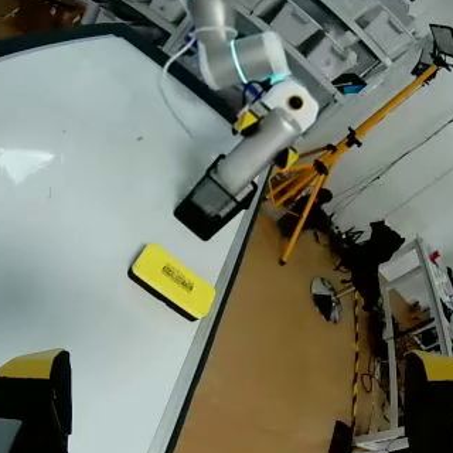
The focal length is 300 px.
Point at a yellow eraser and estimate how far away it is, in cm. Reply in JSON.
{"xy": [156, 271], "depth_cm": 34.8}
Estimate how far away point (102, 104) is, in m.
0.481
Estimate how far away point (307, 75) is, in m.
2.081
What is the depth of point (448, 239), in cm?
267.2
